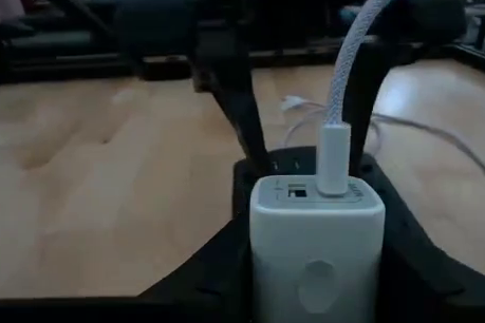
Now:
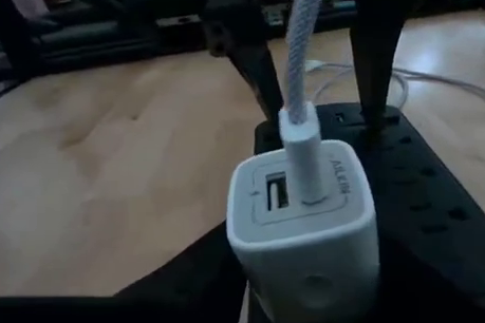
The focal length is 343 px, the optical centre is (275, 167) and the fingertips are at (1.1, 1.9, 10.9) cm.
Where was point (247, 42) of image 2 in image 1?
[231, 85]
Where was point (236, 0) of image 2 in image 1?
[225, 44]
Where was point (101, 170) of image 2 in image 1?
[66, 198]
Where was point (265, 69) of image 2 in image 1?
[248, 110]
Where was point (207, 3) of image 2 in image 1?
[197, 46]
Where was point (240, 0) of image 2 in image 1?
[229, 45]
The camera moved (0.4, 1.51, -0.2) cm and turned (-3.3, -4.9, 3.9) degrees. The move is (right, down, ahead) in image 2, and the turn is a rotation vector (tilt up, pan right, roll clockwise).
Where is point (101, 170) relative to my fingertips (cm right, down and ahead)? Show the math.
In image 1: (66, 198)
Lens distortion: small
With the camera's turn undone = (66, 198) rotated by (3.3, 4.9, -3.9) degrees = (107, 190)
Parallax in y = 190 - 170 = 20 px
Pixels from centre = 190 - 167 = 23 px
Depth = (focal length * move down - pixels from centre * move ahead) / parallax = (343 * 1.51 - 23 * (-0.2)) / 20 = (517.93 - (-4.6)) / 20 = 522.53 / 20 = 26.1 cm
Right of the camera = (x - centre x) * depth / focal length = (101 - 275) * 26.1 / 343 = -13.2 cm
Down from the camera = (y - centre y) * depth / focal length = (170 - 167) * 26.1 / 343 = 0.2 cm
From the fingertips = (right, down, depth) - fingertips = (-13.2, 0.2, 26.1) - (1.1, 1.9, 10.9) = (-14.3, -1.7, 15.2) cm
Between the fingers? no
